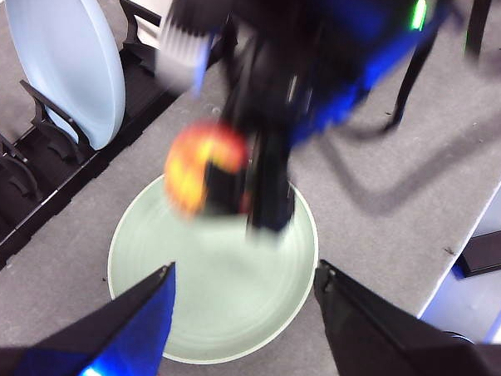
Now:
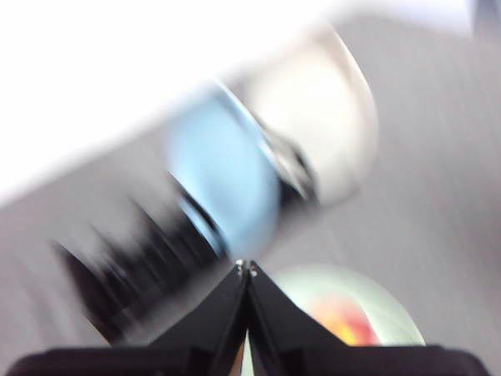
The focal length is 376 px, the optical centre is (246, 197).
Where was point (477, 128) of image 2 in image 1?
out of view
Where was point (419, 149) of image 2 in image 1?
out of view
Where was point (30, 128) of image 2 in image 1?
out of view
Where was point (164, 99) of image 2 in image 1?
out of view
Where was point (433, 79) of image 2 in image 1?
out of view
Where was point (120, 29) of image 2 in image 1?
out of view
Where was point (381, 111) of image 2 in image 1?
out of view
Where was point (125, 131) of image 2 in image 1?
out of view
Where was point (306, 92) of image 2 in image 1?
out of view
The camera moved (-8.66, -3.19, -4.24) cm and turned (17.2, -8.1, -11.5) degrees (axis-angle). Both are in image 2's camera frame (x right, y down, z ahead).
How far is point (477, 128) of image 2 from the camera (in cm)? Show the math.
In image 1: out of view, so can't triangulate
Depth ≈ 63.0 cm
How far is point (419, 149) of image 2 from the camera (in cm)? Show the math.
In image 1: out of view, so can't triangulate
Depth ≈ 61.8 cm
